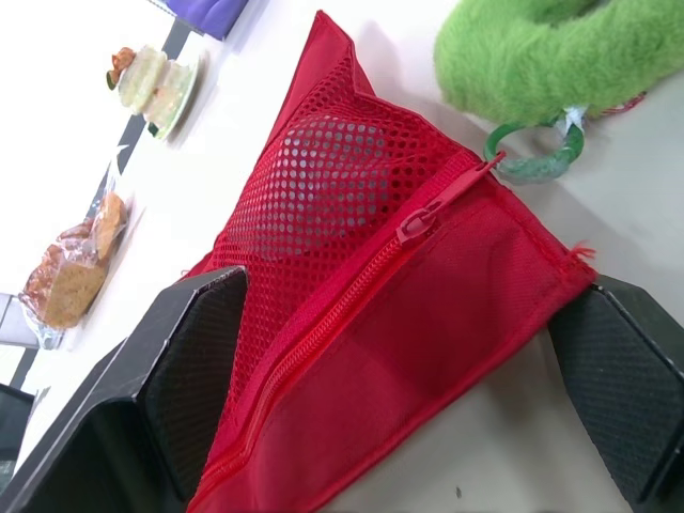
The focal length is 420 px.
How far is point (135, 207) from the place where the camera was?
1.667 feet

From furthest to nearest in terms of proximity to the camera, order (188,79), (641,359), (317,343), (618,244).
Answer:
(188,79)
(317,343)
(618,244)
(641,359)

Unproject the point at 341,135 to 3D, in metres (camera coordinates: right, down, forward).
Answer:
(-0.001, -0.040, 0.136)

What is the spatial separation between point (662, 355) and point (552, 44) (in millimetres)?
70

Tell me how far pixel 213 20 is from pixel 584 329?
1.530 feet

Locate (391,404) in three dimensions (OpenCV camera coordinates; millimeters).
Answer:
(11, 36, 101)

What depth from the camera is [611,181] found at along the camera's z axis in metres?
0.091

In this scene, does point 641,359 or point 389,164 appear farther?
point 389,164

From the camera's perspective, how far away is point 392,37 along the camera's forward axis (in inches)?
7.08

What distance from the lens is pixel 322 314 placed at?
0.121 m

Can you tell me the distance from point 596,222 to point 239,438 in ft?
0.402

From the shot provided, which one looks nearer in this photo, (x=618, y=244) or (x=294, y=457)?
(x=618, y=244)

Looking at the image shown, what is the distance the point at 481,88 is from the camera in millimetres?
112

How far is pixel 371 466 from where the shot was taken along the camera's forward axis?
0.105m

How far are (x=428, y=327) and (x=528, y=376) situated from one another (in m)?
0.024

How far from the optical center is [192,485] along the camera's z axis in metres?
0.067

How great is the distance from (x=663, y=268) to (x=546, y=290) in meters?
0.023

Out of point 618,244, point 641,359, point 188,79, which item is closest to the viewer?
point 641,359

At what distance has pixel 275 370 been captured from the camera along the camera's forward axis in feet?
0.417

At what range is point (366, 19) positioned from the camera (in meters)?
0.203

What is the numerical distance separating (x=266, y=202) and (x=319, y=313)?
4.8 centimetres

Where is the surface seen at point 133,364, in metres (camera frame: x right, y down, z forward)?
(-0.031, 0.016, 0.060)
